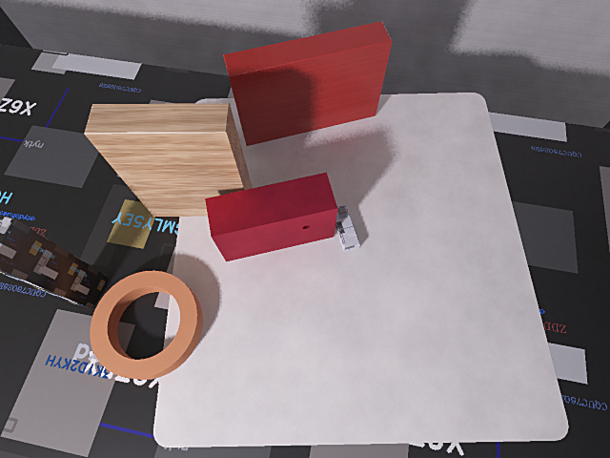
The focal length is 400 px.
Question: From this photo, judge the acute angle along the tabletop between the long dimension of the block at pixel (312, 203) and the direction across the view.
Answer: 14 degrees

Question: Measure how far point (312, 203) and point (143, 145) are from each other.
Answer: 6.6 in

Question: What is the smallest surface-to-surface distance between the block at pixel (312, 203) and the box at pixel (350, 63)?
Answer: 4.3 in

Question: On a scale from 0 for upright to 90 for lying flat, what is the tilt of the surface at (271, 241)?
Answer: 0 degrees

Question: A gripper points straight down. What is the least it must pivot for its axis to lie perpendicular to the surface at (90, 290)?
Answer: 90 degrees

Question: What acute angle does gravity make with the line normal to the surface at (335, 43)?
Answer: 0 degrees

